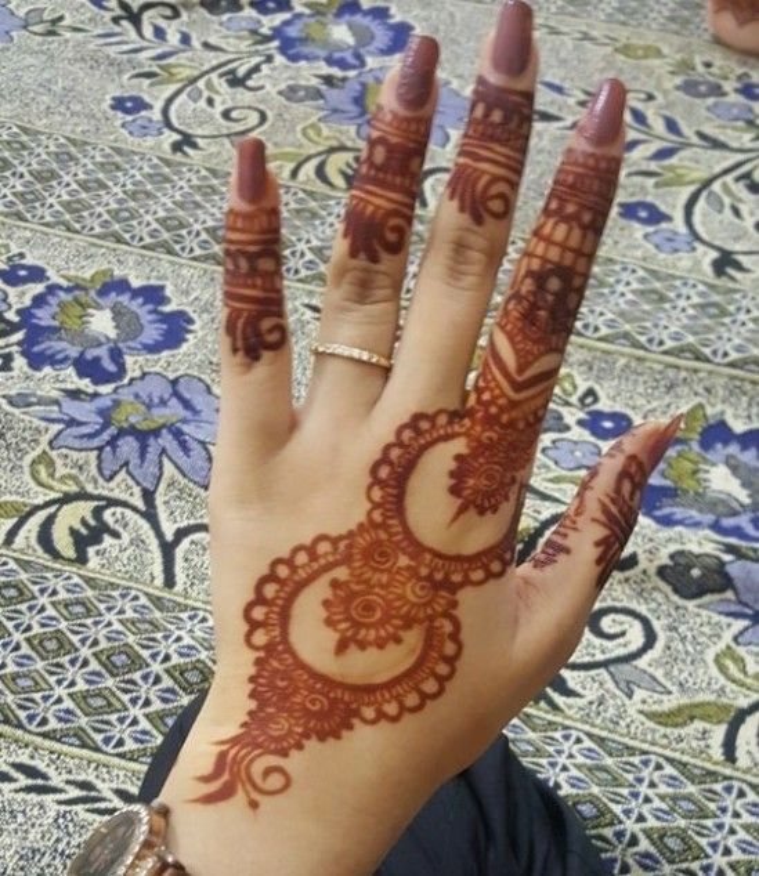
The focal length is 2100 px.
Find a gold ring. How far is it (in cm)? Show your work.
Position in the image: (353, 354)
Edges: (313, 346), (391, 362)
Span in the image = √((391 − 313)² + (362 − 346)²) = 80 px
True span ≈ 1.8 cm
Depth = focal length × true span / span in the image = 2100 × 1.8 / 80 = 47.2 cm
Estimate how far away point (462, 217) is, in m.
0.462
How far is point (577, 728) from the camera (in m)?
0.595
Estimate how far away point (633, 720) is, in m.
0.600
